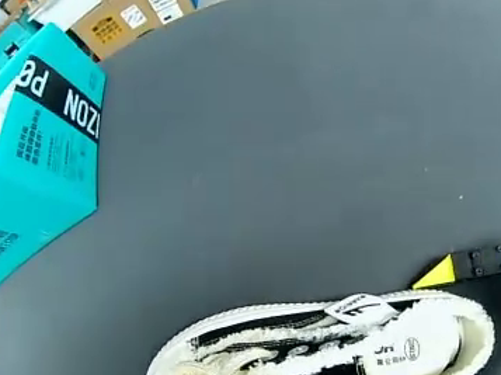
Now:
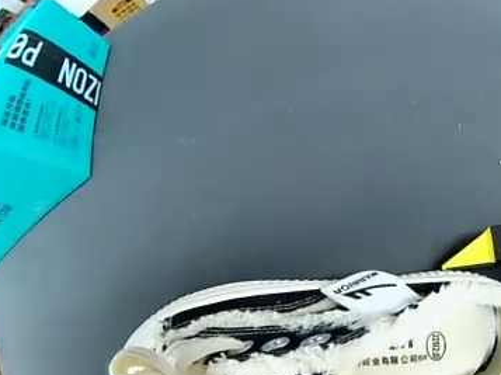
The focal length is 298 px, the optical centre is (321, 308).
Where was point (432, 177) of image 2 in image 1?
[401, 215]
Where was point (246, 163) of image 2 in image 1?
[247, 205]
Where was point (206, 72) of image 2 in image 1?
[205, 115]
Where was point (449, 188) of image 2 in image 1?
[415, 223]
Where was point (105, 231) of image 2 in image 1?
[115, 261]
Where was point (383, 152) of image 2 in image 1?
[362, 195]
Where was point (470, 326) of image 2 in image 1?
[438, 332]
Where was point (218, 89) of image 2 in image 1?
[217, 133]
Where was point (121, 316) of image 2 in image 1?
[135, 340]
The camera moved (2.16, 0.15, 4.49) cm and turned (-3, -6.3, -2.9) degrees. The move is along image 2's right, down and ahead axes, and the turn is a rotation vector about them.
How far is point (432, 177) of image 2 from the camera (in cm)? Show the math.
In image 1: (401, 215)
Lens distortion: too large to triangulate
Depth ≈ 17.3 cm
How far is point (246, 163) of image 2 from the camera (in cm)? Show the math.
In image 1: (247, 205)
Lens distortion: too large to triangulate
Depth ≈ 18.6 cm
